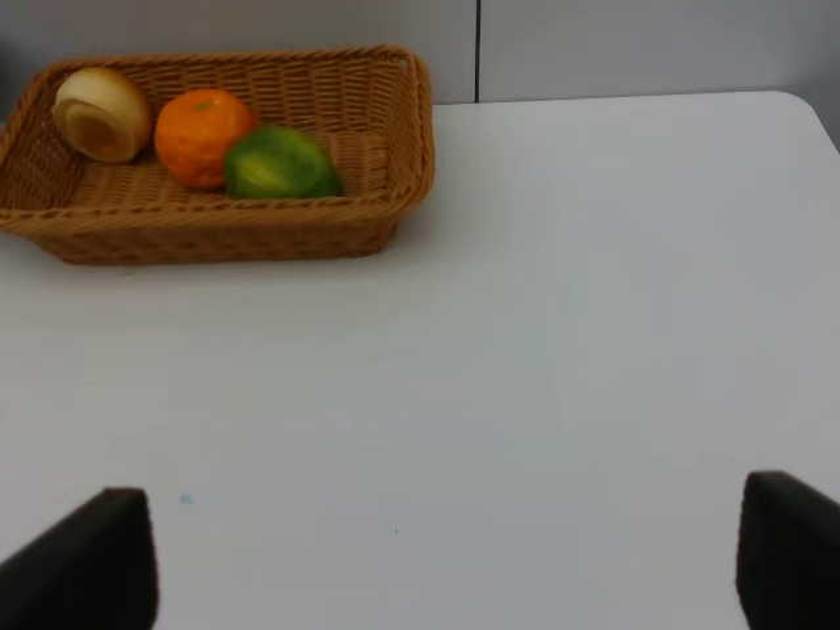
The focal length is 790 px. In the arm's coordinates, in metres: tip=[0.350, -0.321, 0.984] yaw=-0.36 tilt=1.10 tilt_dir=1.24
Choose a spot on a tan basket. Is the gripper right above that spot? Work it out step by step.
Tan basket: at (223, 230)
Where the gripper would land: below the image
Gap right in the image ≈ -0.138 m
Gap up in the image ≈ 0.315 m
Image right, in the arm's axes = (cos(yaw), sin(yaw)) = (cos(-0.36), sin(-0.36)) = (0.936, -0.352)
Image up, in the arm's axes = (-sin(yaw), cos(yaw)) = (0.352, 0.936)
Move = gap right × image right + gap up × image up = -0.138 × (0.936, -0.352) + 0.315 × (0.352, 0.936) = (-0.018, 0.343) m
New position = tip + move = (0.350, -0.321) + (-0.018, 0.343) = (0.332, 0.022) m
Length of the move = √((-0.018)² + 0.343²) = 0.343 m
Lined up (within 0.02 m)? 0.343 ≥ 0.02, so no
